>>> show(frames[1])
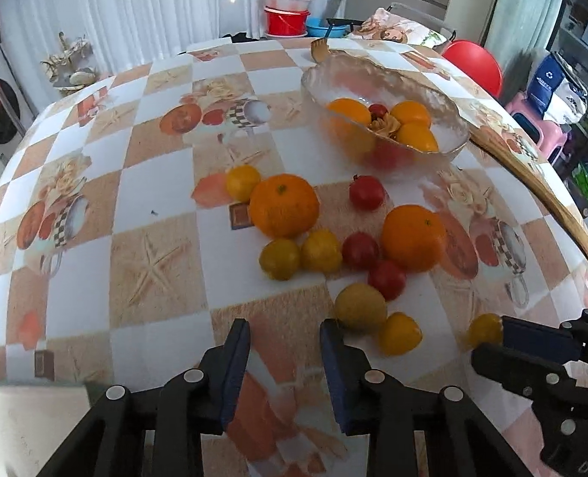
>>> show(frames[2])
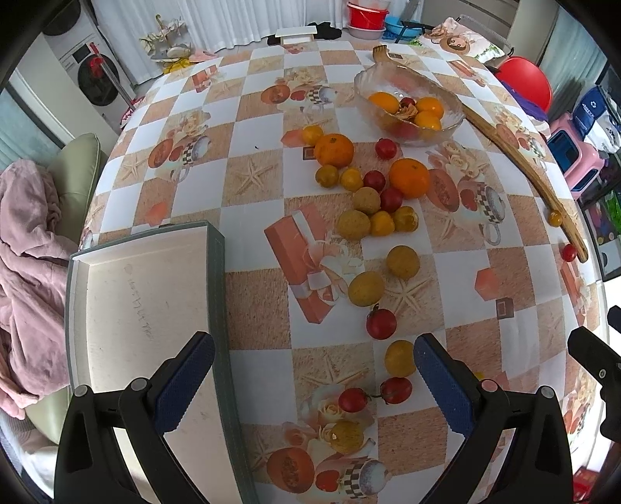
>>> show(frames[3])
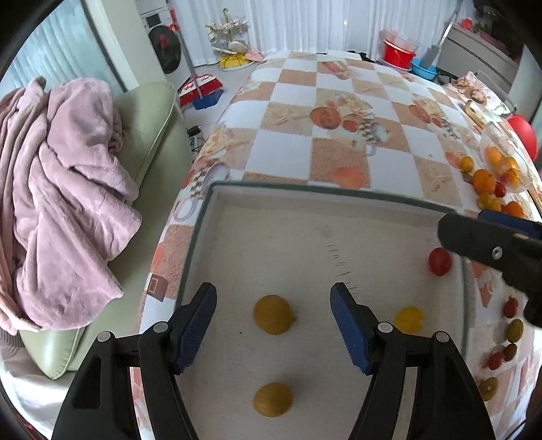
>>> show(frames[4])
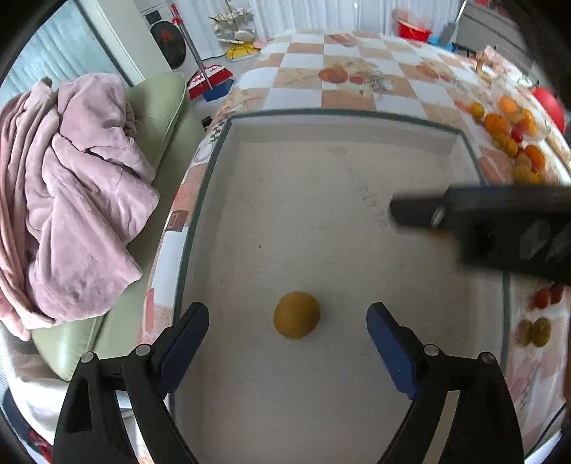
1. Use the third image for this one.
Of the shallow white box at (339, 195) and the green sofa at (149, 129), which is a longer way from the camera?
The green sofa
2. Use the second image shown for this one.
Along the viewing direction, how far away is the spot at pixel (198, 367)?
About 3.5 inches
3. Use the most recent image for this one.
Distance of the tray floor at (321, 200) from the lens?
About 6.2 inches
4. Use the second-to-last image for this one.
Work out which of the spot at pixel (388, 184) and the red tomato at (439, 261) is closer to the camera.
The red tomato at (439, 261)
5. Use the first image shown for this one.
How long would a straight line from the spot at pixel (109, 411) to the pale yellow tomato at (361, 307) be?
About 4.2 inches
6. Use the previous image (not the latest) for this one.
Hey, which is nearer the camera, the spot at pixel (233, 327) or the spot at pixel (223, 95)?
The spot at pixel (233, 327)
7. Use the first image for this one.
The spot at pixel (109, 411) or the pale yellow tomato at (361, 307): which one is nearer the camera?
The spot at pixel (109, 411)
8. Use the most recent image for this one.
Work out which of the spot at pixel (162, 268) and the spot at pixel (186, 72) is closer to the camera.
The spot at pixel (162, 268)
